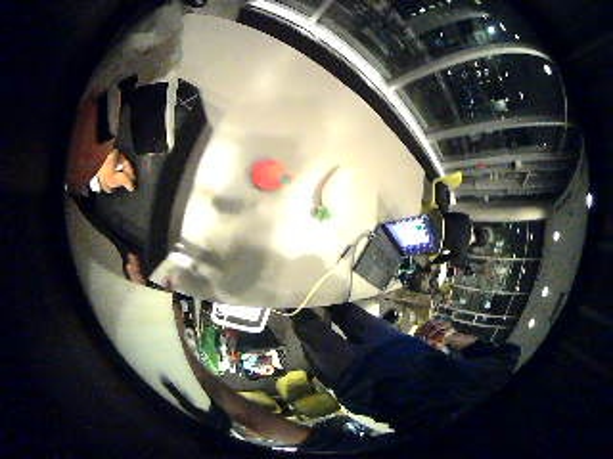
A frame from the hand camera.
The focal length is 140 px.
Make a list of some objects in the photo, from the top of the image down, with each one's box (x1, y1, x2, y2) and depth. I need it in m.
- red tomato: [251, 159, 289, 191], 0.333 m
- laptop: [354, 214, 441, 291], 0.706 m

